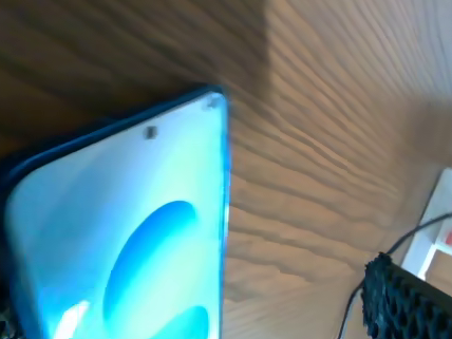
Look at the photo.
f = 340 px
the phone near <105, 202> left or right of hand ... left
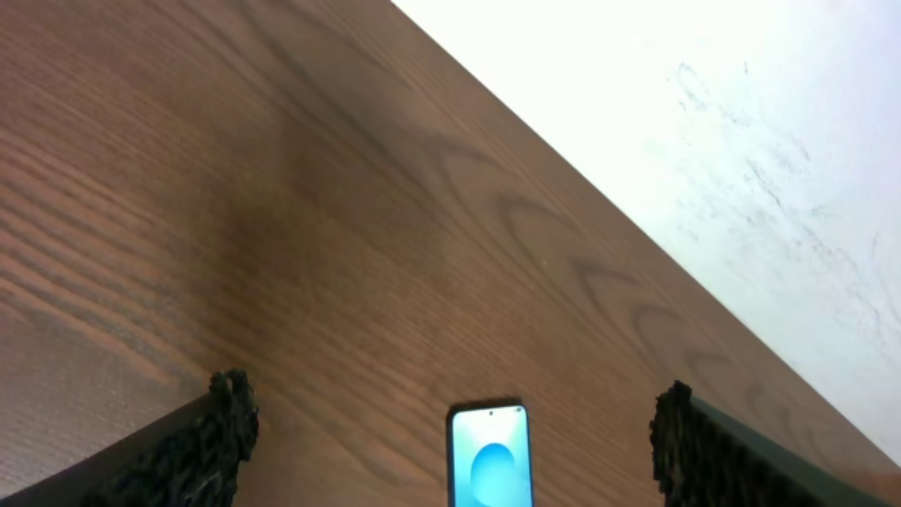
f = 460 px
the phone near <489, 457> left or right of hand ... right
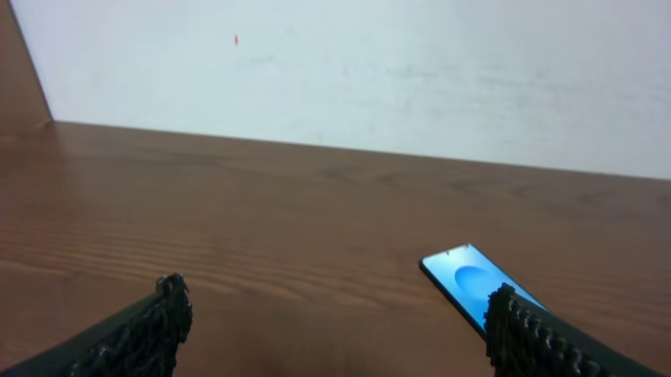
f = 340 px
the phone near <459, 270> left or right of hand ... right
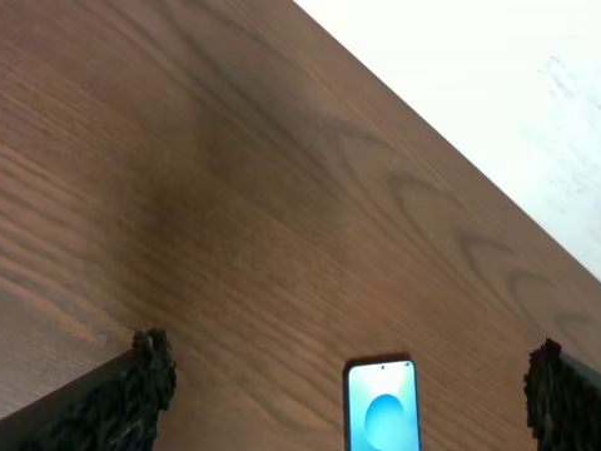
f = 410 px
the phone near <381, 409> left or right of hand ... right
